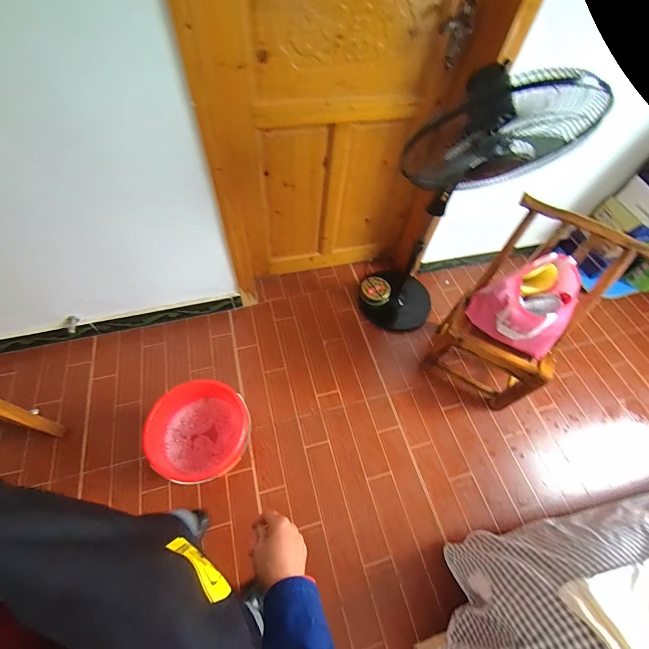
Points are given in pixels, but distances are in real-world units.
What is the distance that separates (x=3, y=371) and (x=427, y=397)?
179.7 cm

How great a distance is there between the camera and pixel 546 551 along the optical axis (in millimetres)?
823

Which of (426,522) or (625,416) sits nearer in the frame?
(426,522)

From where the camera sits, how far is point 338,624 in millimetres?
990

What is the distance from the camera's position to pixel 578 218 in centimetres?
104.0

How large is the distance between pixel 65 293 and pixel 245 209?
78.7 cm

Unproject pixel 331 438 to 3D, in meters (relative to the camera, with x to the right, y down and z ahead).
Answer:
(0.028, 0.451, 1.277)

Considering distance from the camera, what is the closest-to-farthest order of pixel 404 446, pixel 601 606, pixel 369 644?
pixel 601 606, pixel 369 644, pixel 404 446

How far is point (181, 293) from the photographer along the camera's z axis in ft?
4.63

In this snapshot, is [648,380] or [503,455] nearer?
[503,455]

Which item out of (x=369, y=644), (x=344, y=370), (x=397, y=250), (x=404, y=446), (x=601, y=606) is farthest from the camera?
(x=397, y=250)

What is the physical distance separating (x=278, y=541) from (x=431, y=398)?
108.5 cm

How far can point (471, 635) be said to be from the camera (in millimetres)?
808

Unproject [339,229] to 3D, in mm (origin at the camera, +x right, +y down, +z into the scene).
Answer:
(71, -461, 1557)

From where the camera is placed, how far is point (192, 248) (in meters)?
1.22

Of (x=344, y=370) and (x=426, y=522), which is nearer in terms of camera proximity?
(x=426, y=522)

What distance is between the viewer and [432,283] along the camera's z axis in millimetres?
1715

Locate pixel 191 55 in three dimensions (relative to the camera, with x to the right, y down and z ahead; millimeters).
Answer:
(-310, -628, 740)

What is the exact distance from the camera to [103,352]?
1449 millimetres

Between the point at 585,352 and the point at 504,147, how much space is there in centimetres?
130.7

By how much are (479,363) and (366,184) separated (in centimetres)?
94.2

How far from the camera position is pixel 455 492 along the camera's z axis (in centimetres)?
120.4

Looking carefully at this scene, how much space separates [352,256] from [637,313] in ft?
4.97
